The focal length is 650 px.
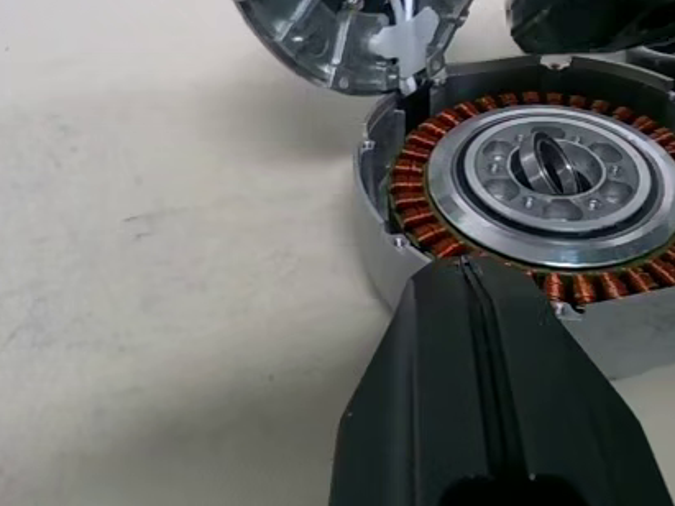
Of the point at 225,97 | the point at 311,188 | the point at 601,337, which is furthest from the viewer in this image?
the point at 225,97

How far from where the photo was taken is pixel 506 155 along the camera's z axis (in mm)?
156

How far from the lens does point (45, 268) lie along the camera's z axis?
175 millimetres

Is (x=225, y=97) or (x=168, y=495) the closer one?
(x=168, y=495)

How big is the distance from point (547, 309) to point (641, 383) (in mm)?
73

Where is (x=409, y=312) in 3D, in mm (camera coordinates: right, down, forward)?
(9, 7, 79)

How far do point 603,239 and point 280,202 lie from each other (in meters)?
0.090

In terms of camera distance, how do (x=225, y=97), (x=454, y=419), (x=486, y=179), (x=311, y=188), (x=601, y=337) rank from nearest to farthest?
(x=454, y=419) → (x=601, y=337) → (x=486, y=179) → (x=311, y=188) → (x=225, y=97)

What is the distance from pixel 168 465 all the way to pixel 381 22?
11.2cm

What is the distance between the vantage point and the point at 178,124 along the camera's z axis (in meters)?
0.217

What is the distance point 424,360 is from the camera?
6.9 centimetres

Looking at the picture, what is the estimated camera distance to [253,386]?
144 mm

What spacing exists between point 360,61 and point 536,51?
0.149 ft

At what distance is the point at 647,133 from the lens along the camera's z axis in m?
0.160

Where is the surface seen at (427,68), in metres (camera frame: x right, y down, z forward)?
(0.024, -0.050, 0.170)

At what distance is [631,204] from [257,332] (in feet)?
0.294

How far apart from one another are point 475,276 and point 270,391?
2.74 inches

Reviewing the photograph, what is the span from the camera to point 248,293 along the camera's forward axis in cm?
16.3

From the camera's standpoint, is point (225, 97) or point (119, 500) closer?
point (119, 500)

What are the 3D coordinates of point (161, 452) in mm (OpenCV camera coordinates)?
(-35, 40, 135)

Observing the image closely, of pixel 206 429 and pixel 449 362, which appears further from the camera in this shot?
pixel 206 429

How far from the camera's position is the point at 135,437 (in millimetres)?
138

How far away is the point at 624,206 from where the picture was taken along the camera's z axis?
13.7 centimetres
